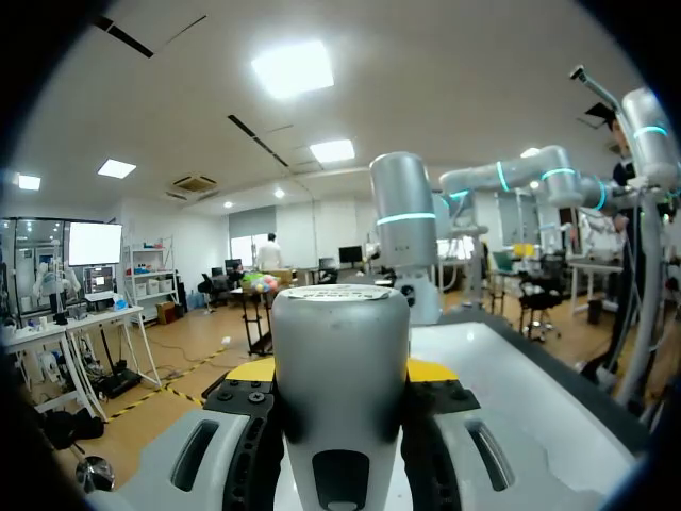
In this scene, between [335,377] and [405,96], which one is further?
[405,96]

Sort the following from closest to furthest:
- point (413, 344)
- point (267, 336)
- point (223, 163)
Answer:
1. point (413, 344)
2. point (267, 336)
3. point (223, 163)

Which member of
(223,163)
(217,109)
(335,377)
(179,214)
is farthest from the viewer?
(179,214)

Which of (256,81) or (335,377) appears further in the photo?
(256,81)

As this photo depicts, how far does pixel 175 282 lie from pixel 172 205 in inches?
68.28

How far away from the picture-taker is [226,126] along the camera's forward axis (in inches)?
77.32

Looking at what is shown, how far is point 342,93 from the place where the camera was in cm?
179.8

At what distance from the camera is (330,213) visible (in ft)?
16.131

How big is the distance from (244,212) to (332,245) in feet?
8.000

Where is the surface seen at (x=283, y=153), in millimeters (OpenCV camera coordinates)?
(-941, -1656, 3035)

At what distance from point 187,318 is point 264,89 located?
13.450 feet

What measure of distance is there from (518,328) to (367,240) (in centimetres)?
345.3

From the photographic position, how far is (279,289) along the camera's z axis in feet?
7.568

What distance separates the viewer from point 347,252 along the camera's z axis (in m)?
4.627

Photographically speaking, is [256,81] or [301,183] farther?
[301,183]

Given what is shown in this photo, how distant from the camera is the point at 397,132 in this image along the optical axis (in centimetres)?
266.0

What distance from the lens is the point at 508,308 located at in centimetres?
278.3

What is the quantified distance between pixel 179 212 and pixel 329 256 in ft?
12.191

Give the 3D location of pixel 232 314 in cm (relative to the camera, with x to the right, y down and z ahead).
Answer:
(-225.8, 102.1, 401.6)

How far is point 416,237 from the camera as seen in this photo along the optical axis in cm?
32.7

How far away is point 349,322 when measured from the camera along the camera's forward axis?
0.220ft

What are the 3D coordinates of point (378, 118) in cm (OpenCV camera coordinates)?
(39.4, -175.9, 231.9)

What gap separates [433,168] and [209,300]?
572.9 centimetres
